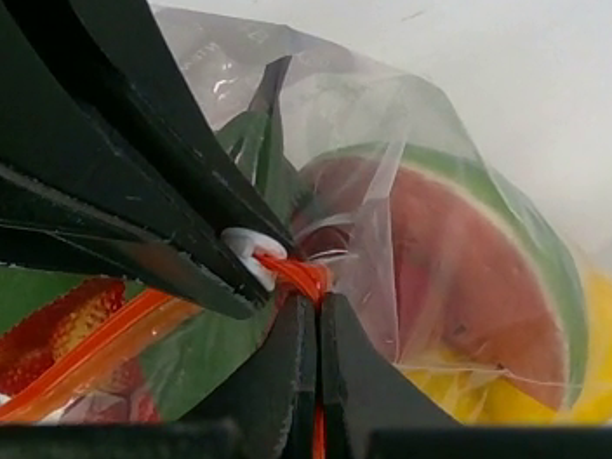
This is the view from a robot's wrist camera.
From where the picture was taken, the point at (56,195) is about 10.9 cm away.
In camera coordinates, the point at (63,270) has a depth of 14.9 cm.
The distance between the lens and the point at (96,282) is 18.2 cm.
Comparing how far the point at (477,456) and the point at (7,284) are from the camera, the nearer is the point at (477,456).
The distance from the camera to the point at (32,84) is 9.6 cm.
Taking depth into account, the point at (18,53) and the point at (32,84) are 0.5 cm apart.
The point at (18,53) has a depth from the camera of 9.2 cm.
